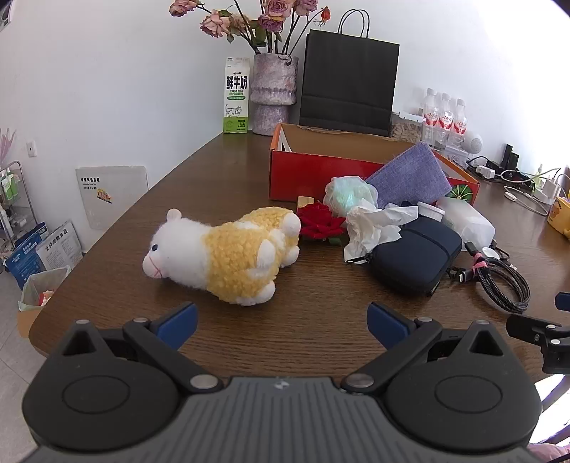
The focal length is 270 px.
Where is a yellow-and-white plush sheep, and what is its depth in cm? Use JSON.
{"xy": [228, 256], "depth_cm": 17.6}
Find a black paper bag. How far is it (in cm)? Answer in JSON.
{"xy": [349, 86], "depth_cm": 61.9}
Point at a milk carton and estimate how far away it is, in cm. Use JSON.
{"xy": [236, 96], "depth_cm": 67.1}
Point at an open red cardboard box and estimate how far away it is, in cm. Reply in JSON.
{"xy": [306, 167], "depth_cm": 33.0}
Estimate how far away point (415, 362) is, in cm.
7.0
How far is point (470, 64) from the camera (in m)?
0.586
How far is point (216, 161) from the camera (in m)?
0.498
